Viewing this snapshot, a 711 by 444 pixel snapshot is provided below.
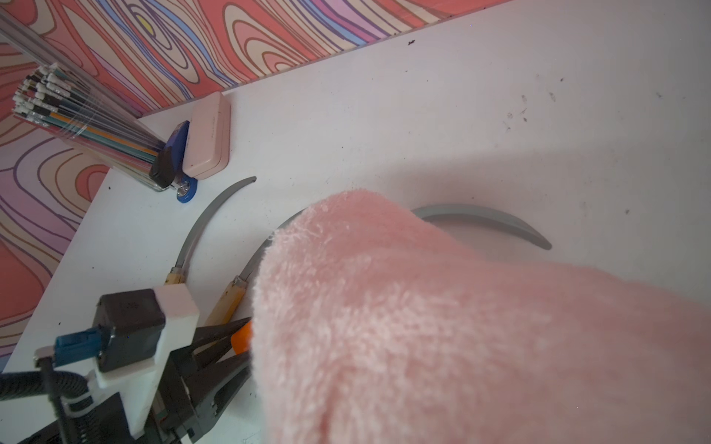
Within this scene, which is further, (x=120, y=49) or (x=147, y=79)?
(x=147, y=79)

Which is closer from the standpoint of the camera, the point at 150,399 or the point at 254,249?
the point at 150,399

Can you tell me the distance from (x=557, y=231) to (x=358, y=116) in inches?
10.02

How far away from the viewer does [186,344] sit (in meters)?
0.168

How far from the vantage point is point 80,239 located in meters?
0.510

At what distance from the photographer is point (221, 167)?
1.351ft

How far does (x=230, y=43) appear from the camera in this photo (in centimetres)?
46.9

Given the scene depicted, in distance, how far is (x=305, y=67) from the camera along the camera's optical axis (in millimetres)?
441

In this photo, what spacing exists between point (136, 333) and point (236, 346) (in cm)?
12.0

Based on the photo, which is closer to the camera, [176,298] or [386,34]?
[176,298]

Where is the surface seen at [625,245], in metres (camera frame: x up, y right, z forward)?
(-0.017, 0.216, 0.189)

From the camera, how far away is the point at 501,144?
0.255m

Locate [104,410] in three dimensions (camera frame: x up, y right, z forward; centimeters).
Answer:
(-12.3, -16.6, 17.2)

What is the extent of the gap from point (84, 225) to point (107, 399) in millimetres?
533

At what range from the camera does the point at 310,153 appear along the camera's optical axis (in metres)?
0.354

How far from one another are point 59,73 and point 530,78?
1.883ft

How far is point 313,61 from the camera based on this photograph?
46.4 cm

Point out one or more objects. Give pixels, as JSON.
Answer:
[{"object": "pink fluffy rag", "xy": [442, 326]}]
